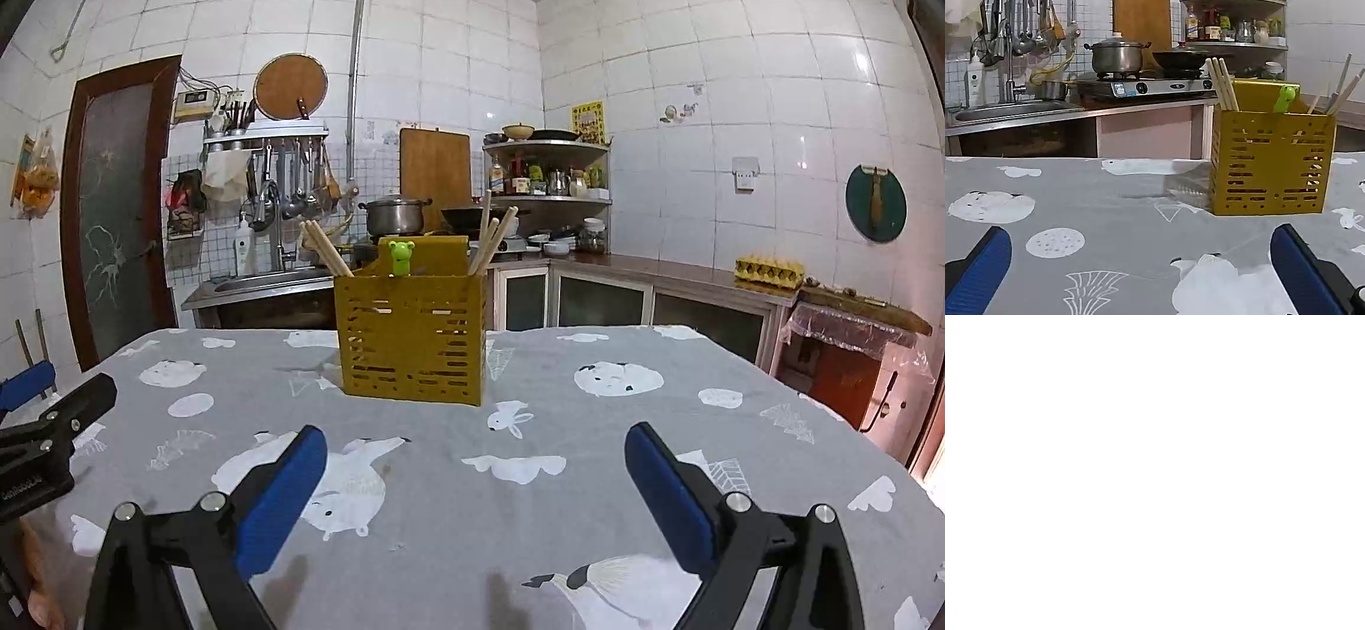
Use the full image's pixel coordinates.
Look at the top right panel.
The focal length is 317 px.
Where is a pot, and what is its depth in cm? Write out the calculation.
Position in the image: (1116, 58)
Opposite edges: (1117, 37), (1117, 73)
Span in pixels = 73 - 37 = 36 px
Physical span ≈ 16.5 cm
Depth = focal length · physical span / span in pixels = 317 · 16.5 / 36 = 145.3 cm
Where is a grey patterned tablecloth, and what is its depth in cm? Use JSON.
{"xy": [1088, 225], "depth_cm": 35.1}
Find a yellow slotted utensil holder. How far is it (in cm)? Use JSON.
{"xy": [1270, 163], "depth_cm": 35.7}
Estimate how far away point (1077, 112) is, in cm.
113.8
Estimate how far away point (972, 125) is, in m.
0.923
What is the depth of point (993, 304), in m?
0.213
